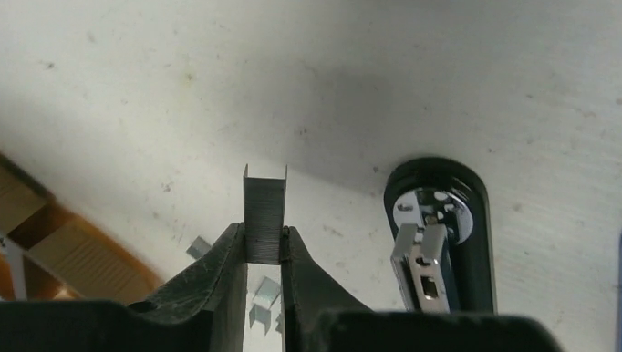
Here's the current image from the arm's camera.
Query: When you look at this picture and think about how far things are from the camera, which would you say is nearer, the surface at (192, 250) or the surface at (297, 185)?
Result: the surface at (297, 185)
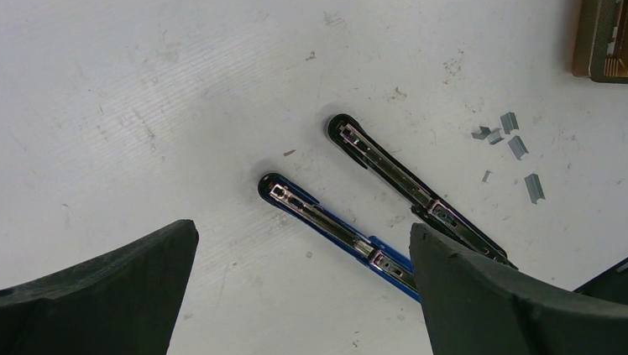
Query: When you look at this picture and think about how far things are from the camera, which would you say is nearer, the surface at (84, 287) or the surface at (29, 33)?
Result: the surface at (84, 287)
